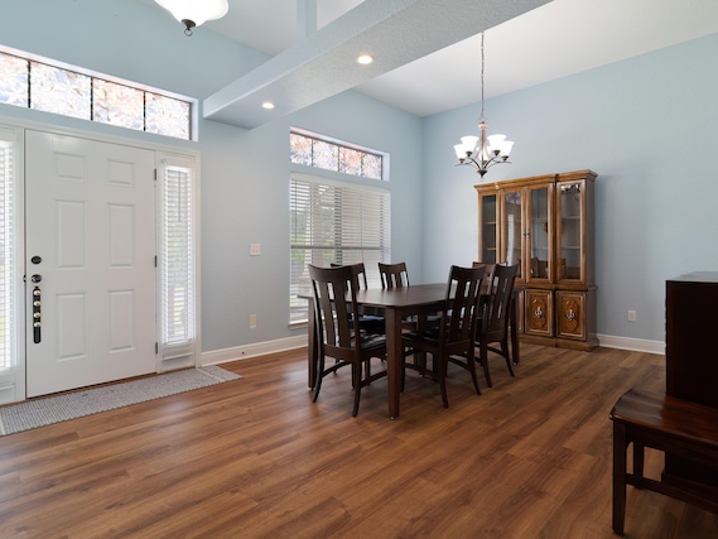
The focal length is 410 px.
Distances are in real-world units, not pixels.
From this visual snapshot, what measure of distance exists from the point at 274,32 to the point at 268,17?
0.89ft

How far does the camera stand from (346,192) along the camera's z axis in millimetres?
5273

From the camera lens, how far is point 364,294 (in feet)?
10.6

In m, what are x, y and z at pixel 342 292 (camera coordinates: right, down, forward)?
(-0.11, 0.15, 2.65)

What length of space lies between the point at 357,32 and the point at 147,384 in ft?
10.2

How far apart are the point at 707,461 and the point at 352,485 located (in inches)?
57.9

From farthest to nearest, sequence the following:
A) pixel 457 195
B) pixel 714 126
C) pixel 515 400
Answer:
pixel 457 195 > pixel 714 126 > pixel 515 400

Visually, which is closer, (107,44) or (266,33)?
(107,44)

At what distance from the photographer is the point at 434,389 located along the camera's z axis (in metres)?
3.21

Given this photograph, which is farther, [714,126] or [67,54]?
[714,126]

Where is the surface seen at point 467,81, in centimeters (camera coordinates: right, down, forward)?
(133, -229, 493)

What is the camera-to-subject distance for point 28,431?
249 centimetres

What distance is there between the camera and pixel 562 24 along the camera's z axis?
3.68 m

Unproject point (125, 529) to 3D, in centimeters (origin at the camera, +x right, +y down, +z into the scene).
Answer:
(-91, 101, 160)

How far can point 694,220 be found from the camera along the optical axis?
4023mm

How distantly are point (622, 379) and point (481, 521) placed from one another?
8.18 ft

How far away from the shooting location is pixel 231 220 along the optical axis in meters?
4.14

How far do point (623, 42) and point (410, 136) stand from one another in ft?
9.25

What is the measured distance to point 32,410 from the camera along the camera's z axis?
110 inches

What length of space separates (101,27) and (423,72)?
317cm

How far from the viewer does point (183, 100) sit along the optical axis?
3862 millimetres

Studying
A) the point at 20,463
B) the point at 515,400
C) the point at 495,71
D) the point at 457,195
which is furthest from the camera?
the point at 457,195

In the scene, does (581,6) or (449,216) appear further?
(449,216)
